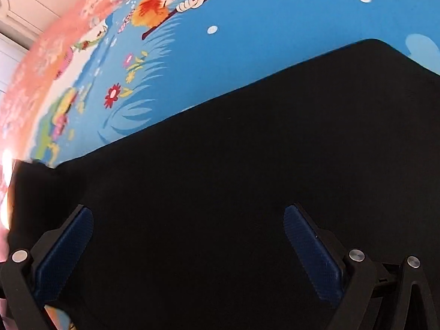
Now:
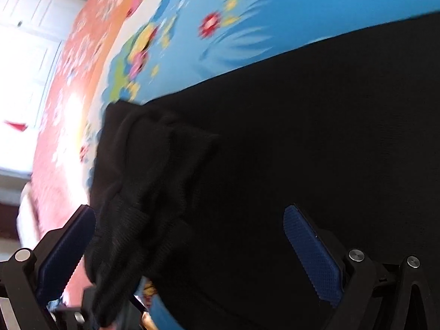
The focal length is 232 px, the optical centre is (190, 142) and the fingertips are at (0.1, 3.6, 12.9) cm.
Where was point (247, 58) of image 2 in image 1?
[132, 128]
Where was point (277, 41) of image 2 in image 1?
[156, 112]
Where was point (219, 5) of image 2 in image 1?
[122, 76]
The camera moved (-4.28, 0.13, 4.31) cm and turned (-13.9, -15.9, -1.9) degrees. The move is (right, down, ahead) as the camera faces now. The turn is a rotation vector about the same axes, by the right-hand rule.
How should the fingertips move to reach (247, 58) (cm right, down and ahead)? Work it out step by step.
In image 1: (132, 128)
Lens distortion: too large to triangulate
Estimated depth: about 19.4 cm
Right of the camera: about 5.1 cm
Down from the camera: about -7.5 cm
From the fingertips = (right, down, depth) - fingertips = (5.1, -7.5, 19.4) - (0.1, 3.6, 12.9) = (5.0, -11.1, 6.5) cm
Between the fingers? no
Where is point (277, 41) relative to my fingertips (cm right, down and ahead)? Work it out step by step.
In image 1: (156, 112)
Lens distortion: too large to triangulate
Estimated depth: about 17.3 cm
Right of the camera: about 7.4 cm
Down from the camera: about -8.6 cm
From the fingertips = (right, down, depth) - fingertips = (7.4, -8.6, 17.3) - (0.1, 3.6, 12.9) = (7.3, -12.2, 4.4) cm
Between the fingers? no
